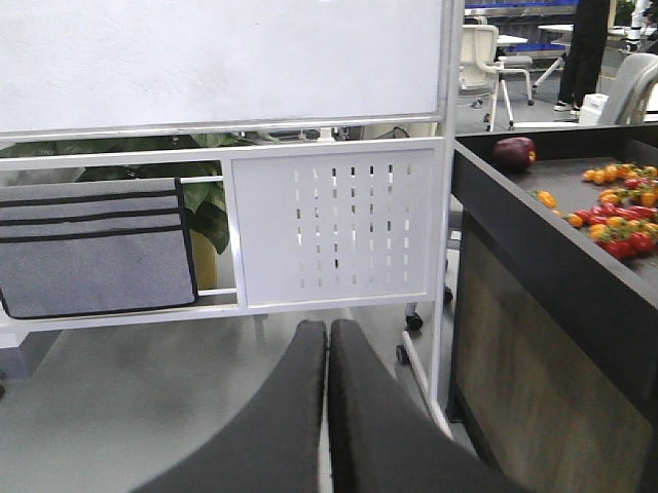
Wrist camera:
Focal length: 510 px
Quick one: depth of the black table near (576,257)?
655 millimetres

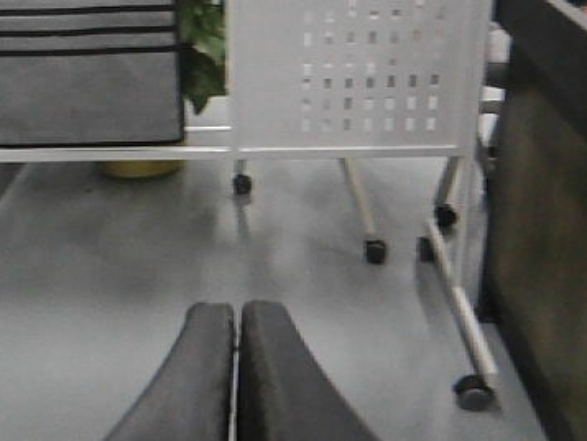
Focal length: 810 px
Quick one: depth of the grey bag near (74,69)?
1475 millimetres

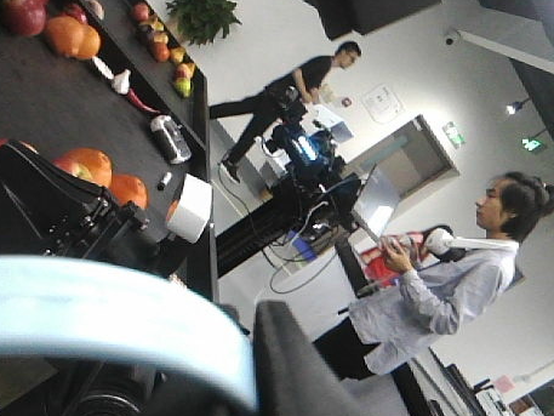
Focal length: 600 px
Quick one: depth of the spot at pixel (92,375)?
395 millimetres

